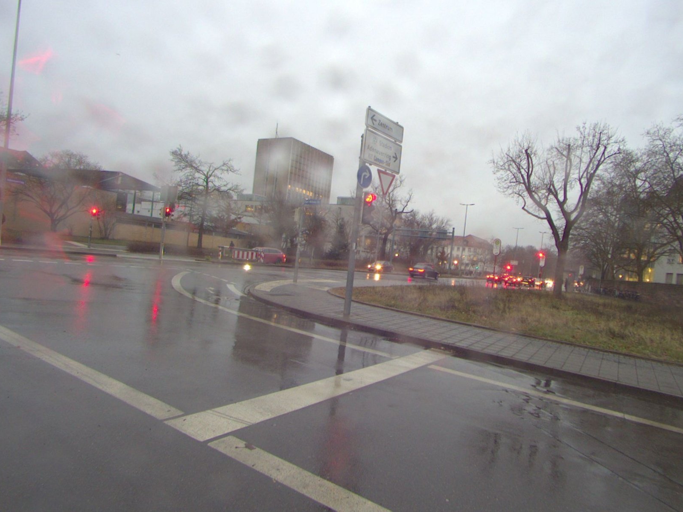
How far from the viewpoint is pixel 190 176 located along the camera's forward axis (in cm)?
5382

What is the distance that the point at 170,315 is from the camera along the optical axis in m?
8.60

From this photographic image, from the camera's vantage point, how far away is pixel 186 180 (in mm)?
54950

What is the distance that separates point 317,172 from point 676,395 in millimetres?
8843

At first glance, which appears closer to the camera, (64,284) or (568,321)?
(64,284)

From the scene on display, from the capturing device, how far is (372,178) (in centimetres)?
1128

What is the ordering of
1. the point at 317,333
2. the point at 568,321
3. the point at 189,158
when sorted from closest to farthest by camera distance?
the point at 317,333, the point at 568,321, the point at 189,158

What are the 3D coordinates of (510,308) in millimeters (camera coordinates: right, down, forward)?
(5189, 1544, 12606)

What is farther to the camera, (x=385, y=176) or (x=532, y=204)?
(x=532, y=204)

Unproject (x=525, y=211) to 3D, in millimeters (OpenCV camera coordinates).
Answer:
(11856, -2753, 26477)

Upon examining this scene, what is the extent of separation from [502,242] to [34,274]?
27154 mm

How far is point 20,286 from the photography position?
37.0ft

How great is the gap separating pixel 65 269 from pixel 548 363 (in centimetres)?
1449

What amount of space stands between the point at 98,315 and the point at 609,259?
68027 millimetres

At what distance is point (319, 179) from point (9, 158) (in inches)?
304

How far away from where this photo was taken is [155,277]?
1528 centimetres

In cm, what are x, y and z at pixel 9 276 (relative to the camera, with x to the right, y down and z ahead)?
(-839, 50, 1116)

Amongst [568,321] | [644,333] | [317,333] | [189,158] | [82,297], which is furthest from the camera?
[189,158]

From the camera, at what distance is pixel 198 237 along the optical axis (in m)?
66.7

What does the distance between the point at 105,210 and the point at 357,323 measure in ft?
142

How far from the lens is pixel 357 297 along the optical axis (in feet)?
47.8

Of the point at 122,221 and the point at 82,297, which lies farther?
the point at 122,221

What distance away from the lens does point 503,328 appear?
1084 cm
